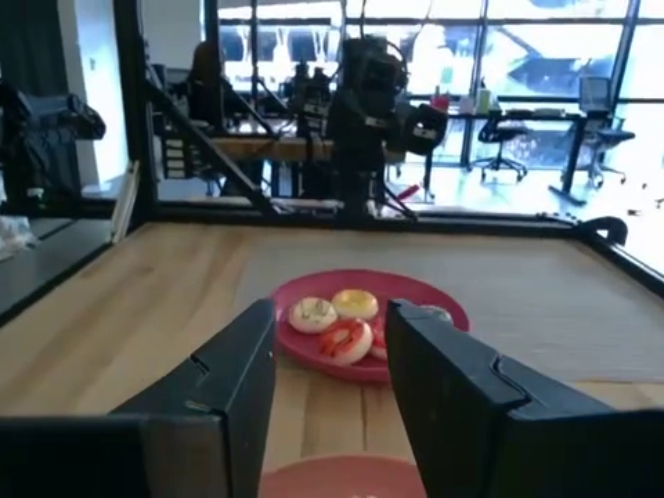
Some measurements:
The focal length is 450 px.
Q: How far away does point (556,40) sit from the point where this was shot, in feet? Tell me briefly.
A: About 12.9 feet from the camera.
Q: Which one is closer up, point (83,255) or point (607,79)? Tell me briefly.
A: Point (83,255).
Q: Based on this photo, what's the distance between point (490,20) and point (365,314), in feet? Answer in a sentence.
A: That's roughly 13.7 feet.
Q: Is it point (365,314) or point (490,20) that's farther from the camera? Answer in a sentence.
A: The more distant is point (490,20).
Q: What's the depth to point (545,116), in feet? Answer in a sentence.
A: The camera is 13.2 feet from point (545,116).
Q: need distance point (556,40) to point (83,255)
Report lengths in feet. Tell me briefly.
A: approx 14.3 feet
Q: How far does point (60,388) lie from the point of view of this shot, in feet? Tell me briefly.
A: 1.2 feet or so.
